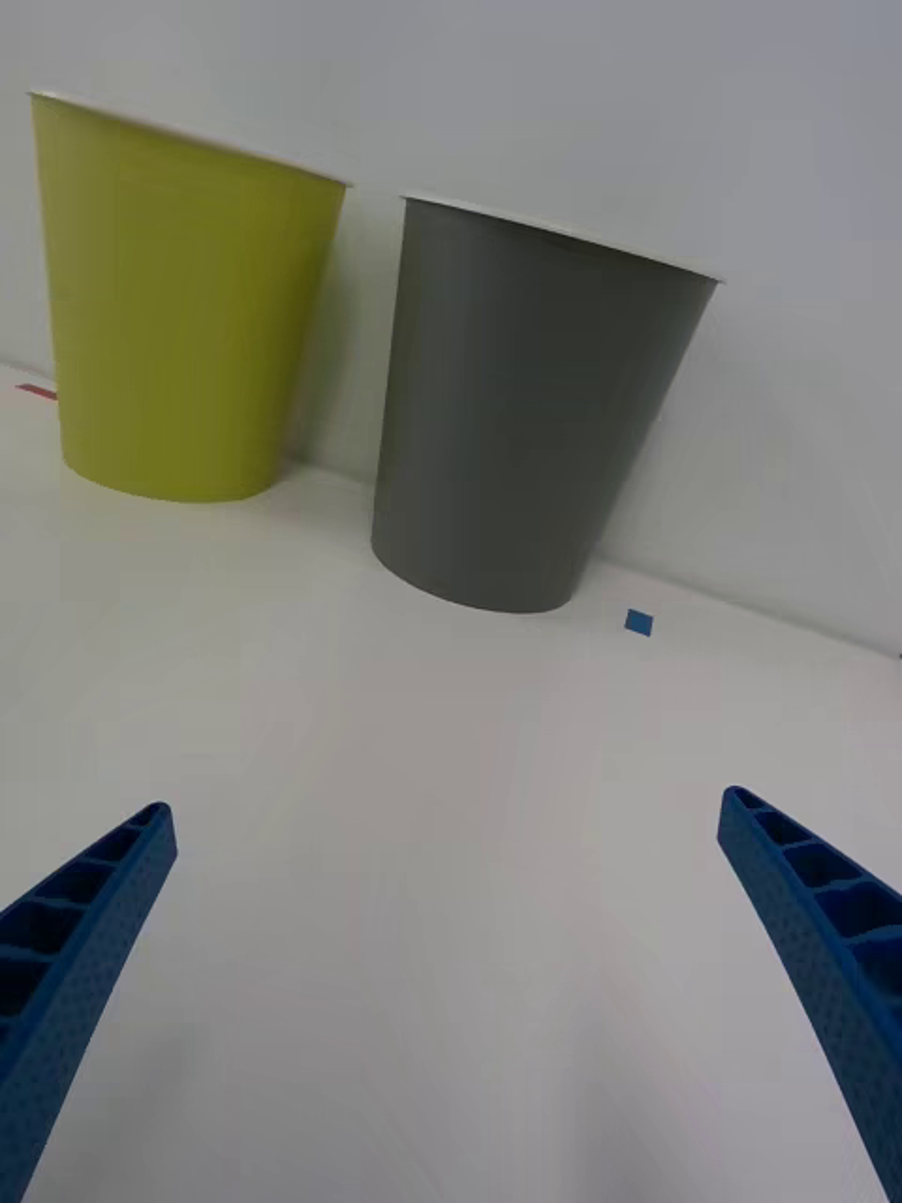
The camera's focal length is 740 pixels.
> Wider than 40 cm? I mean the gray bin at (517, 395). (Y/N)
N
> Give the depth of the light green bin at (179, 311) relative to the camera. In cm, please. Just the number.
45.9
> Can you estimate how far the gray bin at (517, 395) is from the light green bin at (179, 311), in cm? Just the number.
22.1
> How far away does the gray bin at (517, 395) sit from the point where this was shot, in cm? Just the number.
42.3
